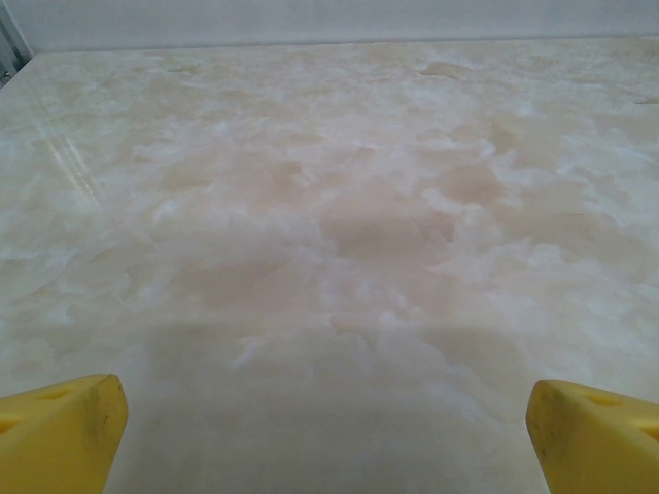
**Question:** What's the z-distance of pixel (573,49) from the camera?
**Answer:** About 36.3 cm

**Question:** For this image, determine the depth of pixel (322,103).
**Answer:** About 31.1 cm

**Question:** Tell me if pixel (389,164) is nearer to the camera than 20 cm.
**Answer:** Nope

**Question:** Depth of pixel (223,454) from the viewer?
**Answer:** About 14.6 cm

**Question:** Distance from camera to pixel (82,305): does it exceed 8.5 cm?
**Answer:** Yep

